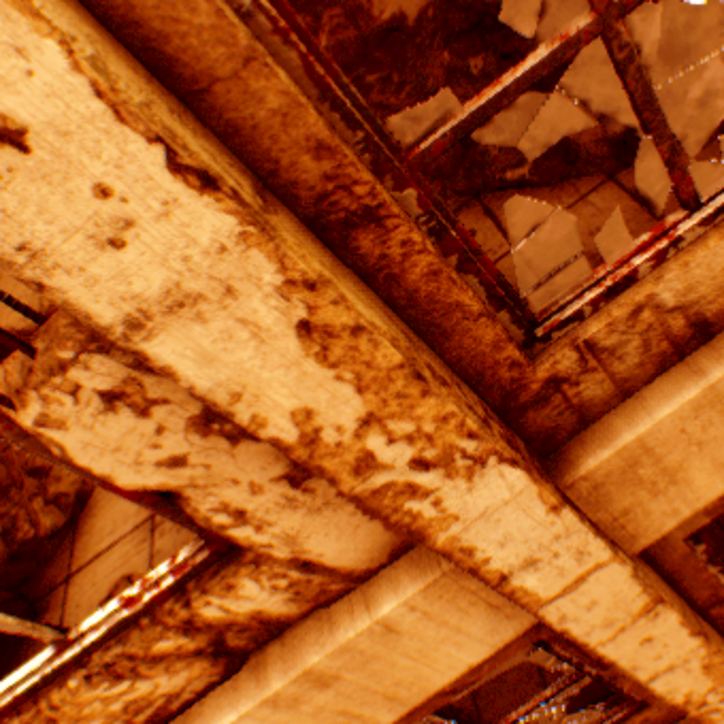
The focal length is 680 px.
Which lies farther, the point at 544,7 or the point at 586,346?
the point at 544,7

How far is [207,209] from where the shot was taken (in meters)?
1.31

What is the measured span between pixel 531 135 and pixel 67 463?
244 cm

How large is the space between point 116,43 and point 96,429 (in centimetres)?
97

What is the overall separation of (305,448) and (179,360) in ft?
1.33

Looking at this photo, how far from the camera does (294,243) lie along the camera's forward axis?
55.9 inches

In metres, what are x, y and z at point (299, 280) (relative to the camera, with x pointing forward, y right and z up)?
(1.45, -0.12, 0.18)

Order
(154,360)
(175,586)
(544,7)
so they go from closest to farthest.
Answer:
(154,360) → (175,586) → (544,7)

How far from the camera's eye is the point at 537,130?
315 cm

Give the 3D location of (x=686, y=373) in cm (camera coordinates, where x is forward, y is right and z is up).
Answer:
(214, 108, -4)

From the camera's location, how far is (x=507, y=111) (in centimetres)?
340

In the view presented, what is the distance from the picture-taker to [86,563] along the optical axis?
3.87 m

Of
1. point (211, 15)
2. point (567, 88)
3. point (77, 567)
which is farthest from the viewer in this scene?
point (77, 567)

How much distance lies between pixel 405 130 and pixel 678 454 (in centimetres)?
213

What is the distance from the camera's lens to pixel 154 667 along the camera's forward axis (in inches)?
102

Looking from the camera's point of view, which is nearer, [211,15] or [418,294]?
[211,15]

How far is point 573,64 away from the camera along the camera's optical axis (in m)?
2.95

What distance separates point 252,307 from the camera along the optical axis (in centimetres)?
147

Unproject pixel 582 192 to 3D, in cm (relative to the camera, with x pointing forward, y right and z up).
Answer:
(302, 104, 80)

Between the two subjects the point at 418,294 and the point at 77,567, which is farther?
the point at 77,567

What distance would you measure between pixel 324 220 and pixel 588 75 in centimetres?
199

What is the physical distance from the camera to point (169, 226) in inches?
51.9

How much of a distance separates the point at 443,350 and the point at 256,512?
2.50ft
